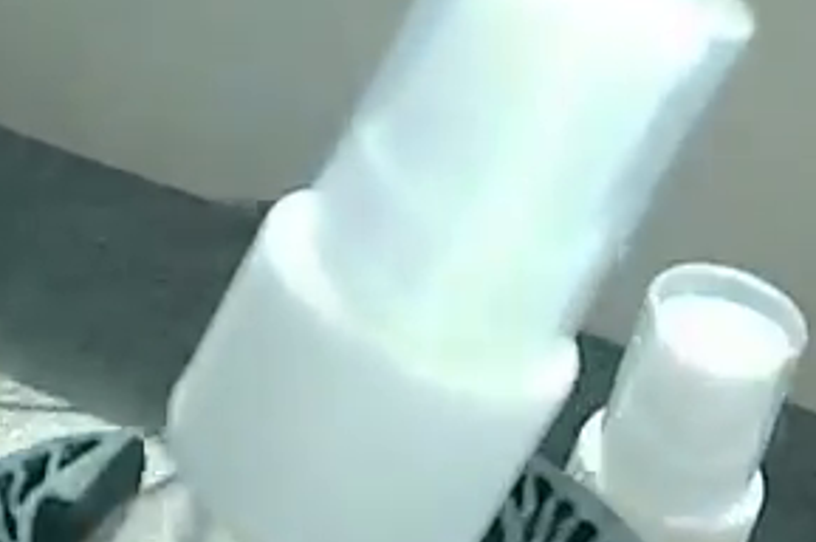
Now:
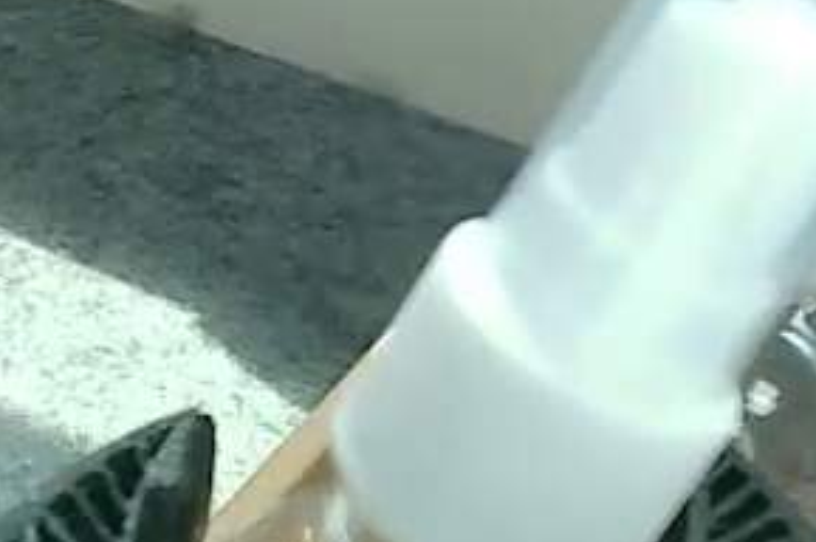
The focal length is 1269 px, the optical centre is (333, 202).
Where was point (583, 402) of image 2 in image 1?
moved
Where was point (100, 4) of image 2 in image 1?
[179, 196]
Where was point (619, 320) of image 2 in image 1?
moved
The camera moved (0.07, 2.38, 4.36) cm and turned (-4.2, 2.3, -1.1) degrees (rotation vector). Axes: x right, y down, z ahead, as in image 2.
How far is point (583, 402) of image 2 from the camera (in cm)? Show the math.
In image 1: it moved, so can't triangulate
Depth ≈ 8.6 cm
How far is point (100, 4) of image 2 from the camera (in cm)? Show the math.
In image 1: (179, 196)
Lens distortion: small
Without the rotation = (179, 196) rotated by (4.2, -2.3, 1.1) degrees = (127, 99)
Parallax in y = 99 − 4 = 95 px
Pixels from centre = 99 − 202 = -103 px
Depth = (focal length × move down − pixels from centre × move ahead) ÷ parallax = (1269 × 2.38 − (-103) × 4.36) ÷ 95 = (3020.22 − (-449.08)) ÷ 95 = 3469.3 ÷ 95 = 36.5 cm
